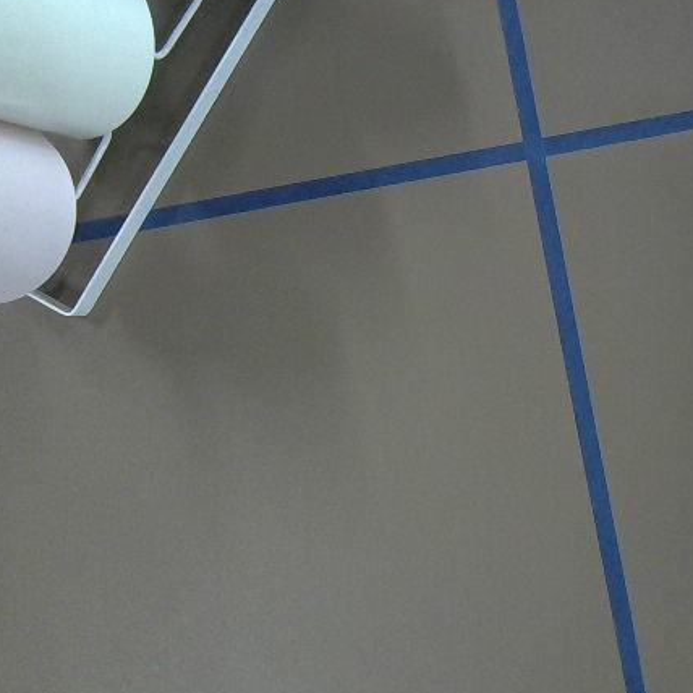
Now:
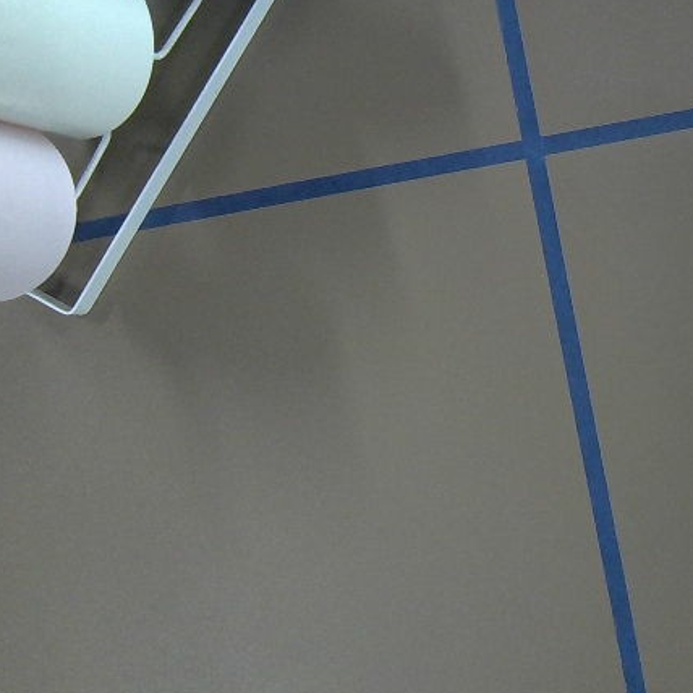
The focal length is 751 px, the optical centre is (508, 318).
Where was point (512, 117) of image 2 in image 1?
[513, 118]
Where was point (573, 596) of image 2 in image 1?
[574, 598]
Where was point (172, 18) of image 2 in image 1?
[172, 18]
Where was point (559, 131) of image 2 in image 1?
[560, 133]
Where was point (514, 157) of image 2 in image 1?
[514, 159]
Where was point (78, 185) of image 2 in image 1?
[78, 186]
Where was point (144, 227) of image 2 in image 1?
[145, 228]
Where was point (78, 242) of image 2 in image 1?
[78, 242]
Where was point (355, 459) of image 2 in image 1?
[355, 460]
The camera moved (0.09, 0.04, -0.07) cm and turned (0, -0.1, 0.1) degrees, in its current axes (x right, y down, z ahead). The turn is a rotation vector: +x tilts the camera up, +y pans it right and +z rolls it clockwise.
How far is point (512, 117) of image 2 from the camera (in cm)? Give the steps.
In image 1: (513, 118)
Lens distortion: small
Without the rotation = (513, 118) rotated by (0, 0.1, -0.1) degrees = (514, 118)
Disparity in x = 514 - 512 = 2 px, too small to triangulate
Depth ≈ 39.8 cm
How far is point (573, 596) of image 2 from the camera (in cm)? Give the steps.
In image 1: (574, 598)
Lens distortion: small
Without the rotation = (574, 598) rotated by (0, 0.1, -0.1) degrees = (576, 598)
Disparity in x = 576 - 573 = 3 px, too small to triangulate
Depth ≈ 39.7 cm
